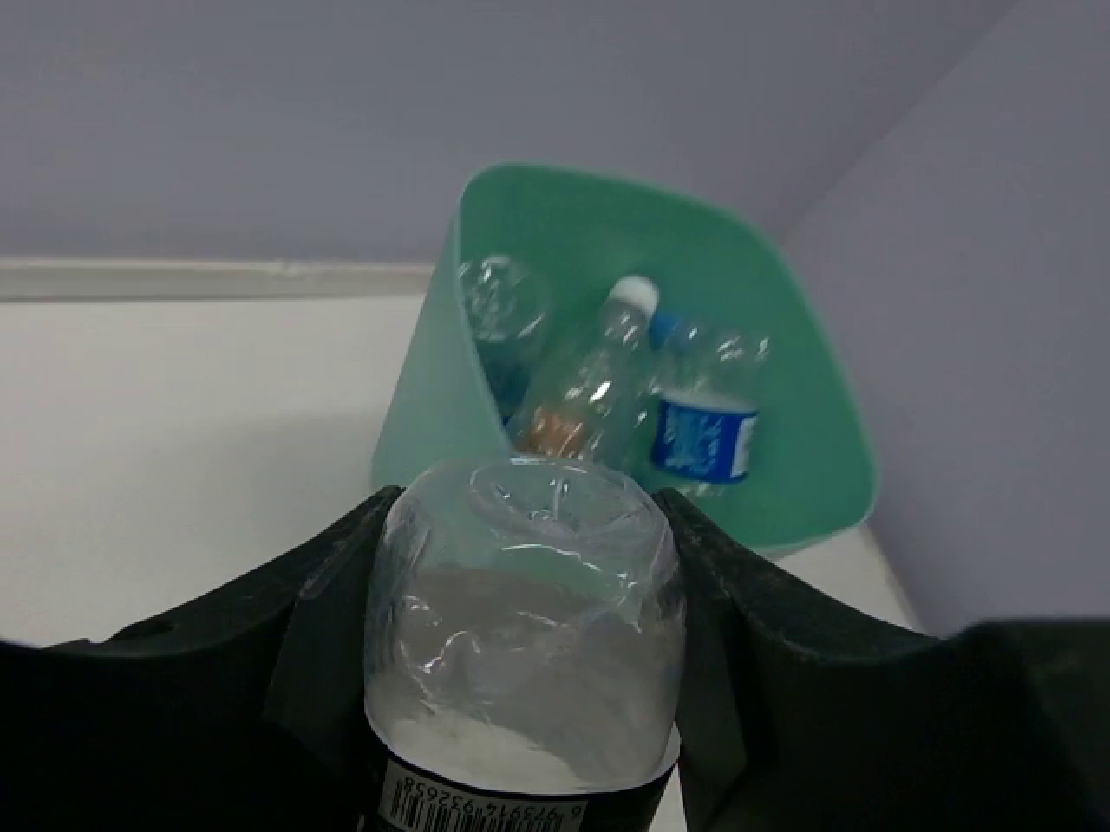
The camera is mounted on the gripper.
The blue label at (x=699, y=442) has a width of 5.1 centimeters.
